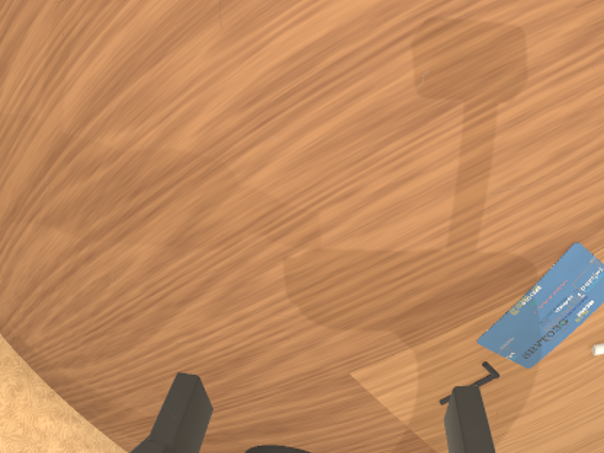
Judging by eye, the card at (552, 308) is 0.185 m from the camera.
The hex key at (481, 382) sits 0.218 m from the camera.
Measured from the camera, the surface at (298, 32) is 0.147 m away.
Along the optical axis, the surface at (359, 285) is offset behind the surface at (533, 39) by 0.074 m.
The photo places the surface at (273, 373) at a depth of 0.249 m.
The distance from the camera to the surface at (64, 209) is 0.217 m.
